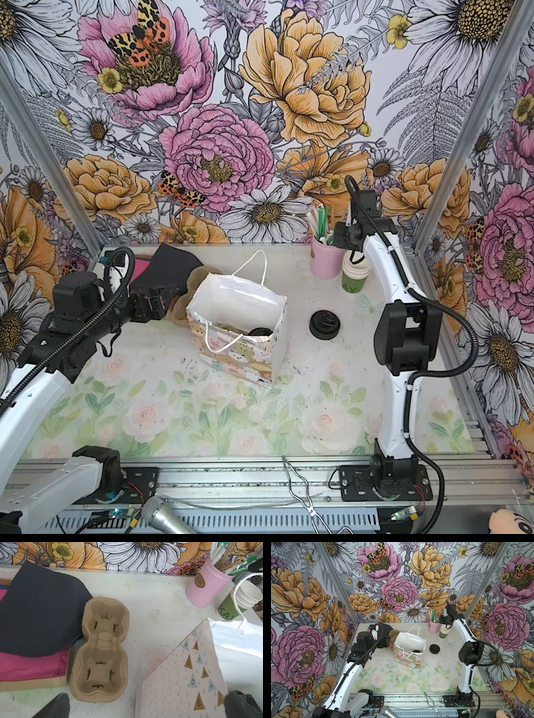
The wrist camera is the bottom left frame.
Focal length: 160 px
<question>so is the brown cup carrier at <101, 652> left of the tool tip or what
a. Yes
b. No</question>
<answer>a</answer>
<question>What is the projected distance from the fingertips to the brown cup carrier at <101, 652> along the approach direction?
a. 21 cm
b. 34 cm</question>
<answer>a</answer>
